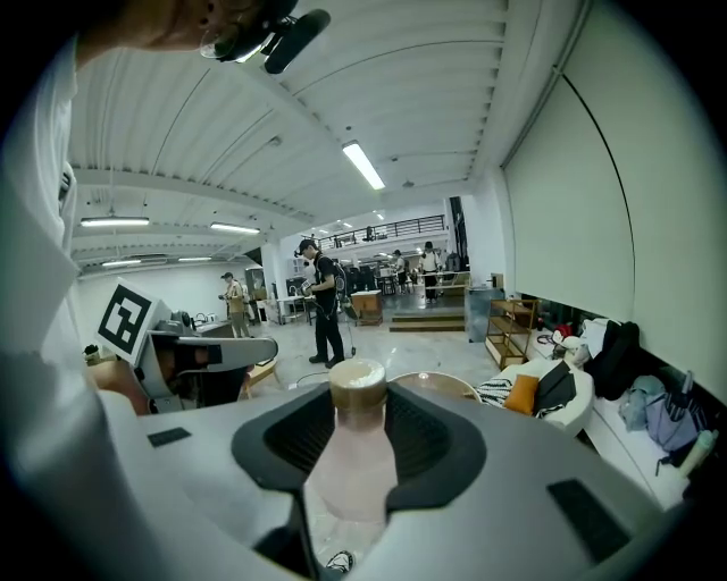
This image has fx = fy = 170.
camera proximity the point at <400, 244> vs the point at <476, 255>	the point at <476, 255>
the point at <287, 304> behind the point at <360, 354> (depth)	2.45 m
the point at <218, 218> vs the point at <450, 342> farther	the point at <218, 218>
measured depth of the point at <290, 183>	2.41 m
